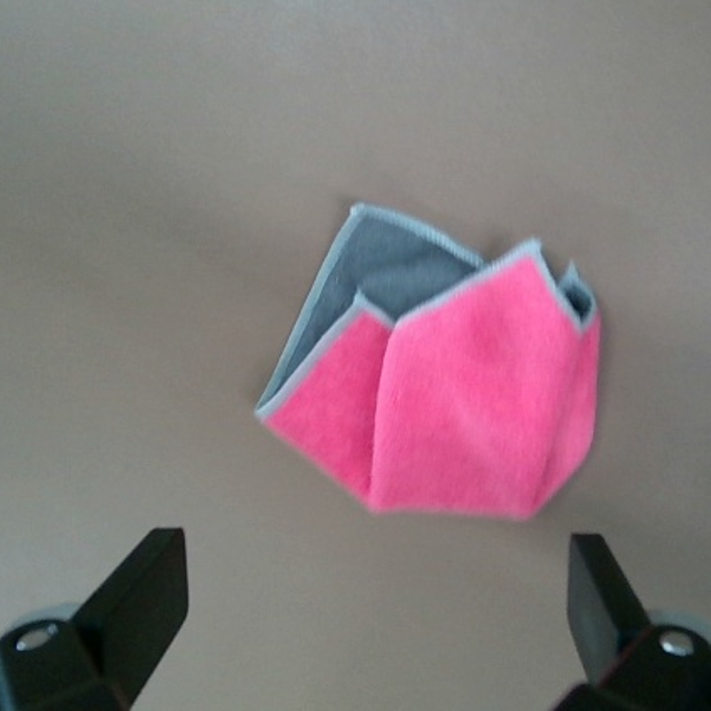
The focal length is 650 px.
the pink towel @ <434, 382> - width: 6in
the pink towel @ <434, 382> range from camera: 13in
